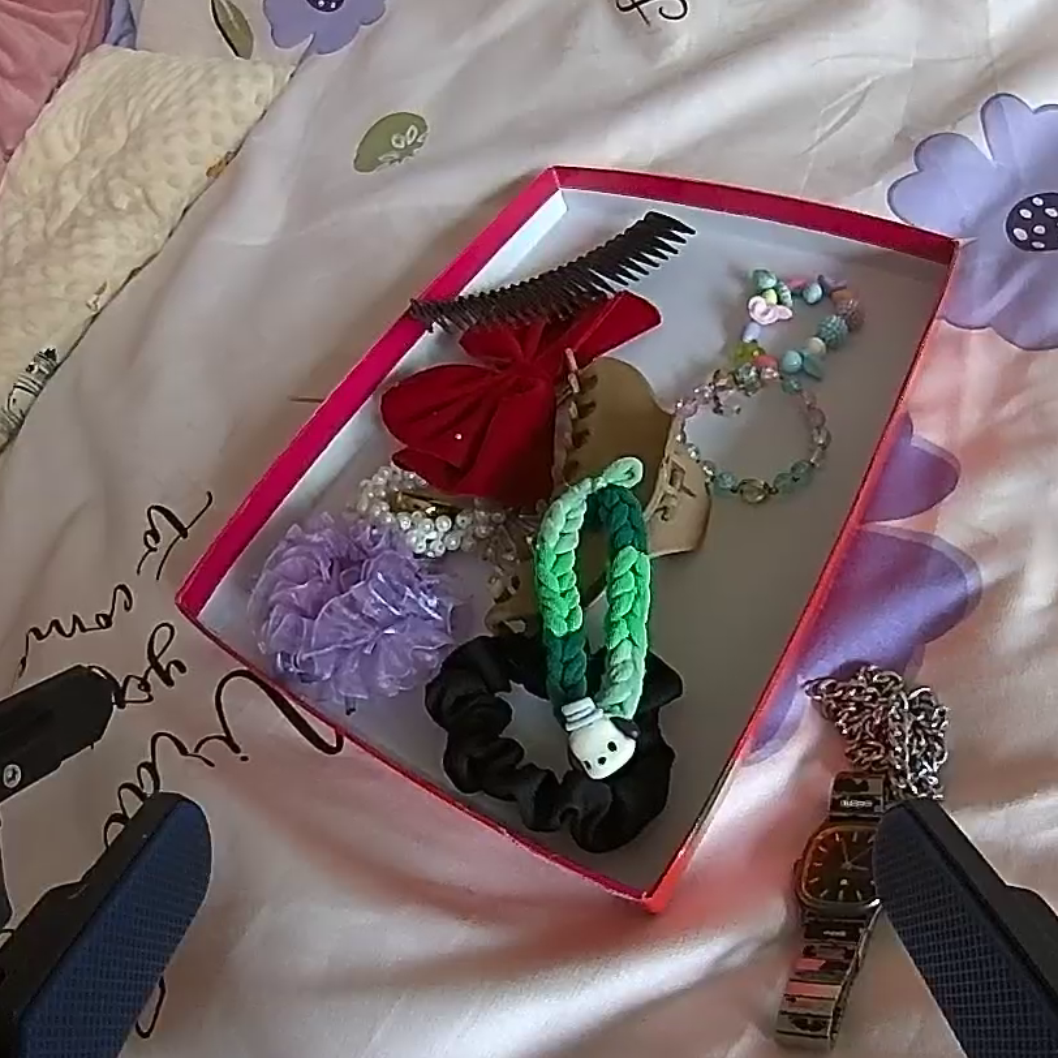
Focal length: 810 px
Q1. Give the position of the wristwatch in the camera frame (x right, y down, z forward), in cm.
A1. (8.2, 9.3, 19.7)

